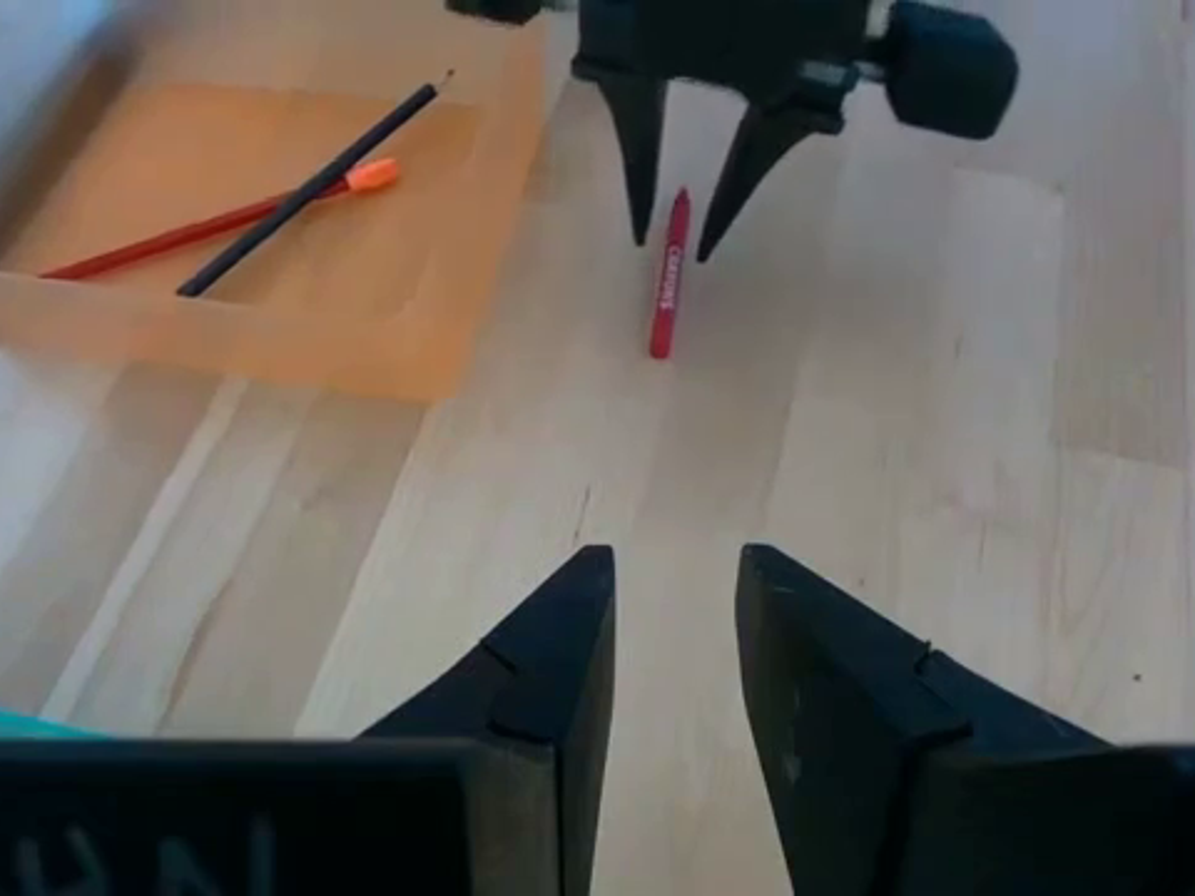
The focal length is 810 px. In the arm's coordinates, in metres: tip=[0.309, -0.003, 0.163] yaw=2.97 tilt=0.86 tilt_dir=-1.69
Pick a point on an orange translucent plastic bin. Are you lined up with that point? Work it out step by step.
Orange translucent plastic bin: pixel (173, 275)
Spot straight below the gripper: (668, 777)
Gap right in the image ≈ -0.222 m
Gap up in the image ≈ 0.218 m
Image right, in the arm's axes = (cos(yaw), sin(yaw)) = (cos(2.97), sin(2.97)) = (-0.985, 0.171)
Image up, in the arm's axes = (-sin(yaw), cos(yaw)) = (-0.171, -0.985)
Move = gap right · image right + gap up · image up = -0.222 · (-0.985, 0.171) + 0.218 · (-0.171, -0.985) = (0.181, -0.253) m
New position = tip + move = (0.309, -0.003) + (0.181, -0.253) = (0.490, -0.256) m
Distance to move = √(0.181² + (-0.253)²) = 0.311 m
Lined up (within 0.02 m)? 0.311 ≥ 0.02, so no
